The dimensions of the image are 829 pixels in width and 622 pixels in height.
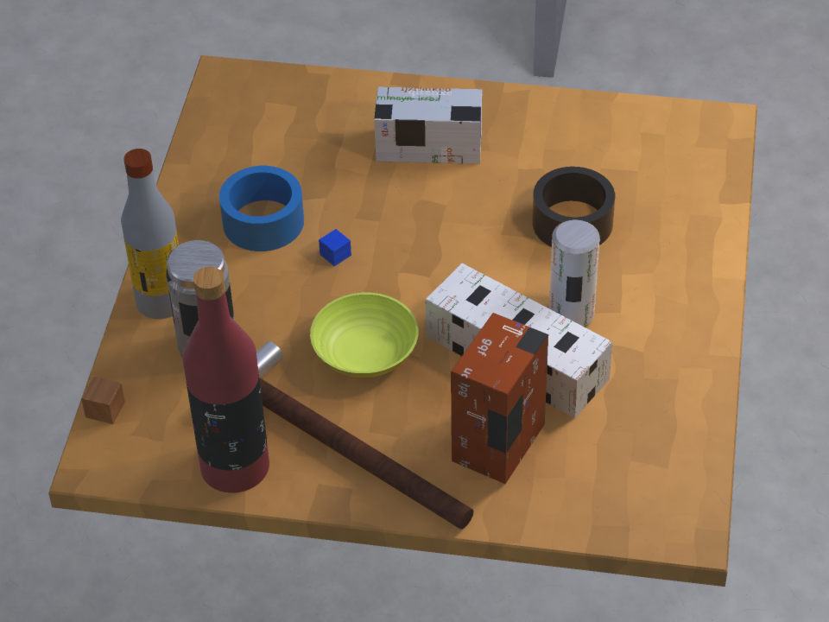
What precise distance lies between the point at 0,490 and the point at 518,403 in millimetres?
1483

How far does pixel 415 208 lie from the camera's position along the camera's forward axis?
2467 millimetres

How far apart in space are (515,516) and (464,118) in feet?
1.830

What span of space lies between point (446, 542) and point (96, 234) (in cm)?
176.7

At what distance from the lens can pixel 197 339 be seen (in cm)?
203.1

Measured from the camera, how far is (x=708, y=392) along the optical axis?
2.261m

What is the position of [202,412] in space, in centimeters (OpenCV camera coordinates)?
(-22.0, 10.5, 208.7)

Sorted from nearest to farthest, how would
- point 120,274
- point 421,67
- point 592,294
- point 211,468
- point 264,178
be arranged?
point 211,468, point 592,294, point 264,178, point 120,274, point 421,67

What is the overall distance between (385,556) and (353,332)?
985mm

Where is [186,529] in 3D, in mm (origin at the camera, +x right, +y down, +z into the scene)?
(-374, 357, 3284)

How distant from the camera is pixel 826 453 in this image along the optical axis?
3.363 metres

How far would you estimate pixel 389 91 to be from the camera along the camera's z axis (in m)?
2.506

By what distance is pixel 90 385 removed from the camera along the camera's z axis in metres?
2.241

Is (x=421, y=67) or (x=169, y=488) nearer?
(x=169, y=488)

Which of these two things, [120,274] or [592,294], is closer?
[592,294]

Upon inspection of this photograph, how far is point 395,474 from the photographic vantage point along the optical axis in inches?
85.09

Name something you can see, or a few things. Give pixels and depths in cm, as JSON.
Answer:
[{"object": "box", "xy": [498, 397], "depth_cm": 207.8}, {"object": "hammer", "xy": [356, 447], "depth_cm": 218.6}]

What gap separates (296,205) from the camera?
7.897 ft
